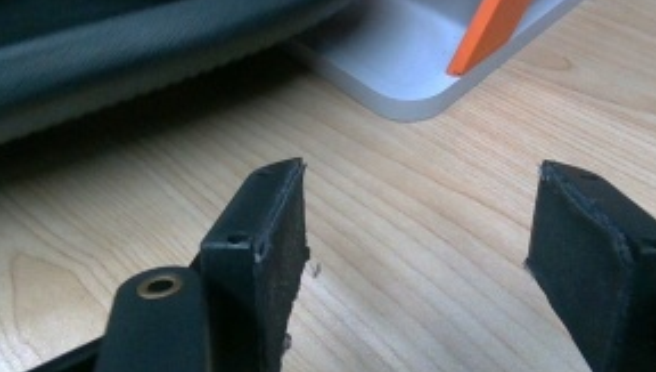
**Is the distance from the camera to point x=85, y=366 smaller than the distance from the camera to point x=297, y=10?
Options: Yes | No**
Yes

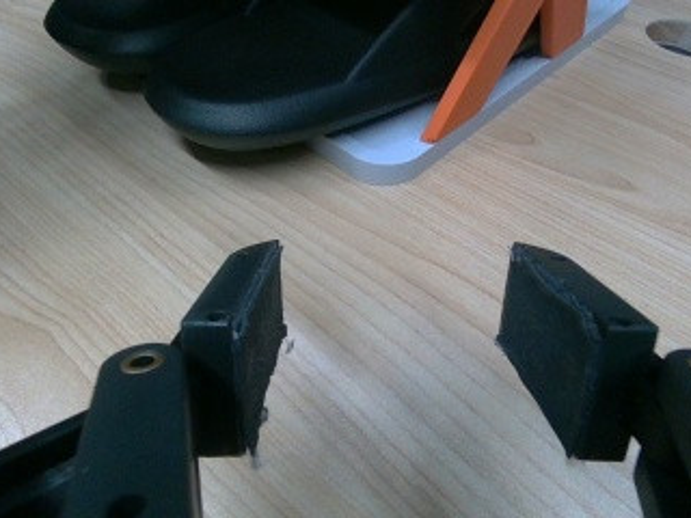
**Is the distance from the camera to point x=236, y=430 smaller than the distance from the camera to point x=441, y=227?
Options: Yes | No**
Yes

